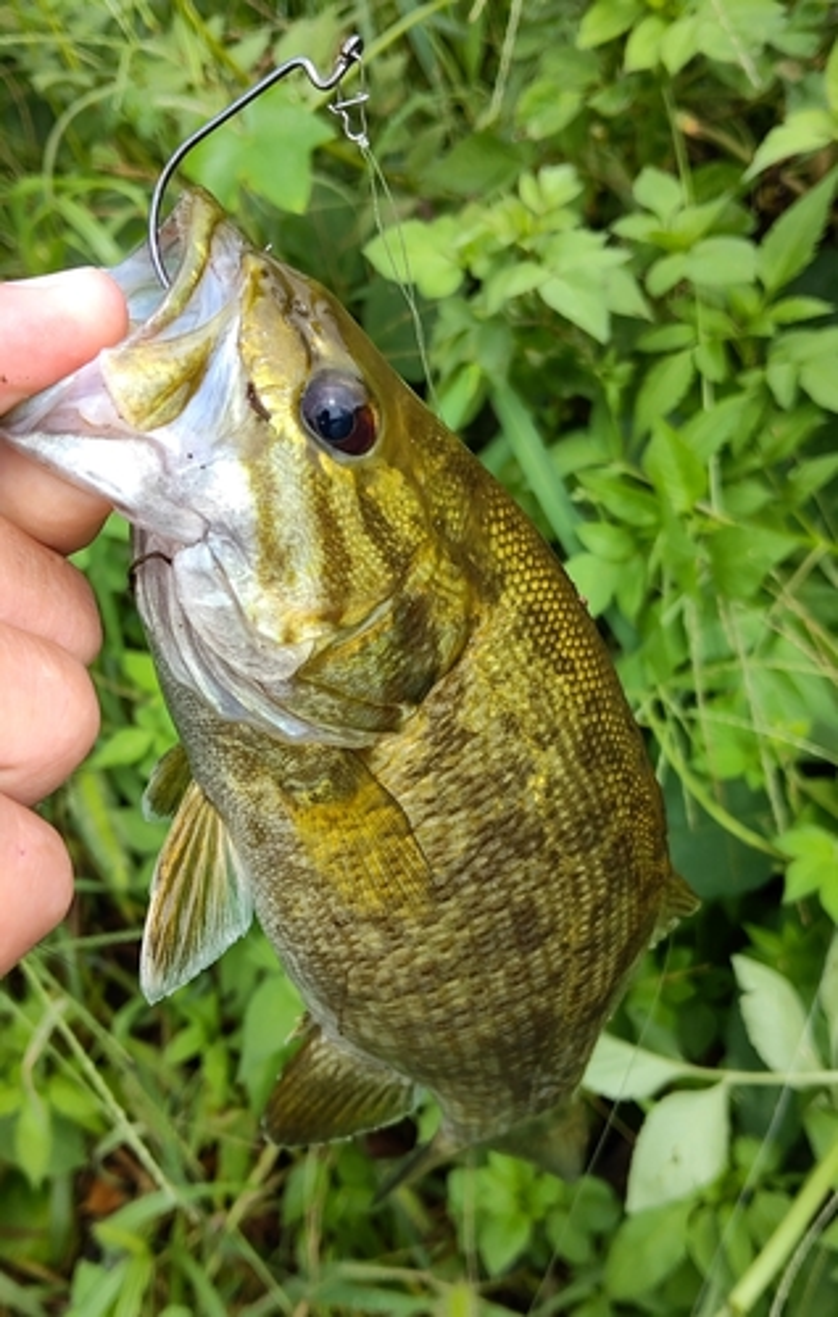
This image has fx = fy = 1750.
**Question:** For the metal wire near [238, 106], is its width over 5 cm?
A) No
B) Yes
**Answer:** A

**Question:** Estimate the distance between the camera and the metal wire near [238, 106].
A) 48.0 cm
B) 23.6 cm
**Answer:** B

